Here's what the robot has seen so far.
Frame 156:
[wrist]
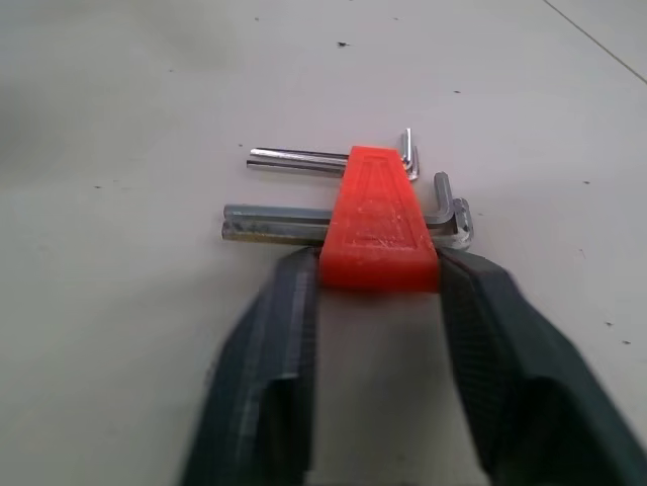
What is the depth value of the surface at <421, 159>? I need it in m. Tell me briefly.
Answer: It's 0.131 metres away.
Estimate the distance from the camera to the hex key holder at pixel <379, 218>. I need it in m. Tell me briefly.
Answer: Around 0.102 metres.
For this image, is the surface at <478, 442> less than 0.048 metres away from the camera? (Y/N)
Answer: N
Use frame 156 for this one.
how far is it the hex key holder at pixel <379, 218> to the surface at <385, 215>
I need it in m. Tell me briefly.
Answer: About 0.002 metres, straight-line.
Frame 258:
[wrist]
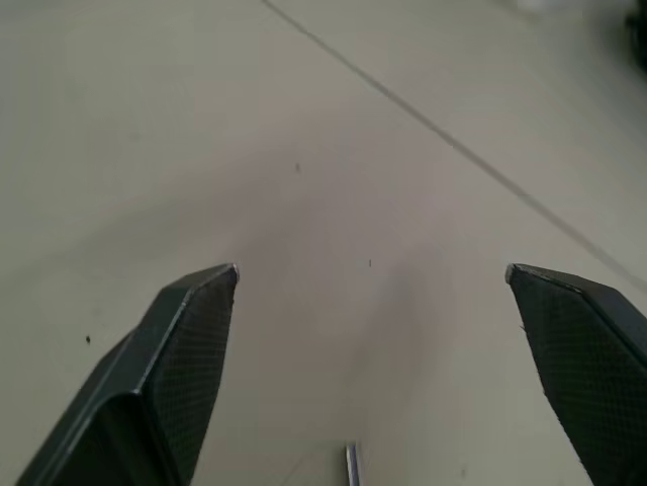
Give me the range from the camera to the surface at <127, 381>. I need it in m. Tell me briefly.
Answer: The depth is 0.057 metres.
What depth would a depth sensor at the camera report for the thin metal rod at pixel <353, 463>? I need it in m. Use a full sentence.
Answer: The thin metal rod at pixel <353, 463> sits about 0.109 metres away.
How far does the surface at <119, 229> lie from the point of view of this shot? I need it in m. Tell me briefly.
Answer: 0.137 metres.
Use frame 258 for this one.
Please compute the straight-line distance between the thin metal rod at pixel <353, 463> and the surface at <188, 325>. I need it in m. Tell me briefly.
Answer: The distance is about 0.068 metres.
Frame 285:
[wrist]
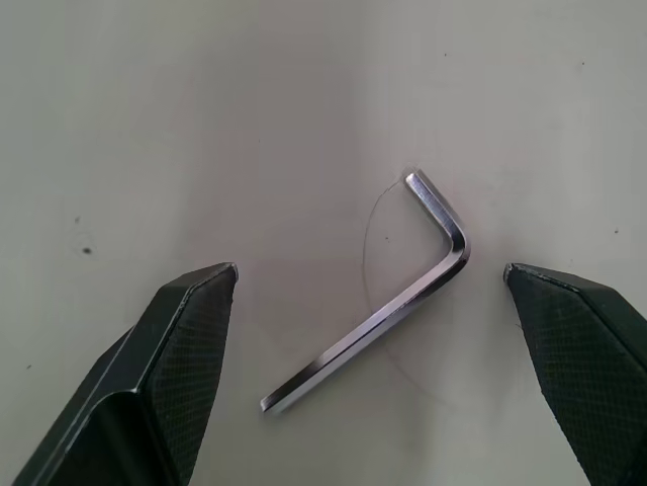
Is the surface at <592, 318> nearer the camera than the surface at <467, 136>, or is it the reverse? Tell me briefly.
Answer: The surface at <592, 318> is nearer the lens.
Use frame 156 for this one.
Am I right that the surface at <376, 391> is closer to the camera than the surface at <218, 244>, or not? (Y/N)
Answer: Y
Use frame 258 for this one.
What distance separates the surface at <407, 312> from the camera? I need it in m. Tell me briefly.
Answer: 0.138 metres.
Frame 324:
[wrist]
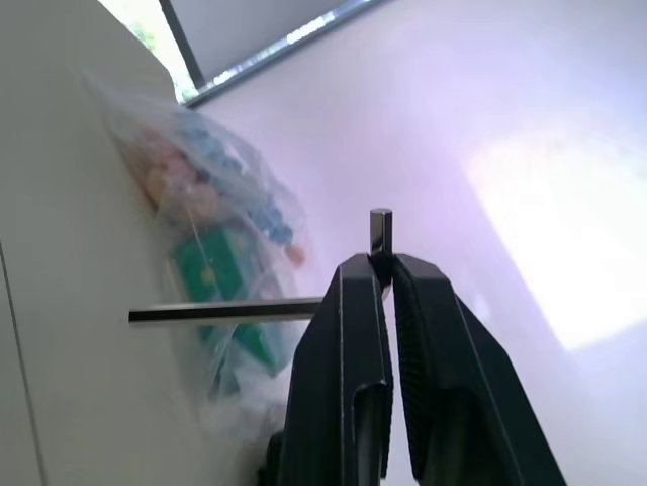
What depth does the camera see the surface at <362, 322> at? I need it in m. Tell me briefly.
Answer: It's about 0.069 metres away.
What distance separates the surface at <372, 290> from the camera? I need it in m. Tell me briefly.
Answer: About 0.077 metres from the camera.
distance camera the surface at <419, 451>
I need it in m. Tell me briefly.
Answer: Maybe 0.067 metres.
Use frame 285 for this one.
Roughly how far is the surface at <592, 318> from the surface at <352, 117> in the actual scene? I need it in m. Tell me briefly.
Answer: That's roughly 0.074 metres.
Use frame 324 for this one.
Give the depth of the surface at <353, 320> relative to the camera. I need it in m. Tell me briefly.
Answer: 0.070 metres, roughly.
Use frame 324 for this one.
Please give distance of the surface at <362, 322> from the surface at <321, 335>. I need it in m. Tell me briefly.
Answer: approx 0.008 metres
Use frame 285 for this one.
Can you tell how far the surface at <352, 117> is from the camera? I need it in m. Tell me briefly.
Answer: Depth: 0.110 metres.
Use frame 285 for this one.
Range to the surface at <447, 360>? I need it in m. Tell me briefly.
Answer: About 0.101 metres.
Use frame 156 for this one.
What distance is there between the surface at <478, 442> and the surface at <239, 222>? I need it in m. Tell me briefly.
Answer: It comes to 0.075 metres.
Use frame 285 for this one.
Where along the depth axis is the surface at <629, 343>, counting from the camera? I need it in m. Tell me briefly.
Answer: Depth: 0.062 metres.
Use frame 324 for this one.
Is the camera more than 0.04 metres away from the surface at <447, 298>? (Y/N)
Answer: Y
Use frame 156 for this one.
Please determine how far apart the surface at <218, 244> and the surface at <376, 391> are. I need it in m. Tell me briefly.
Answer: My estimate is 0.056 metres.
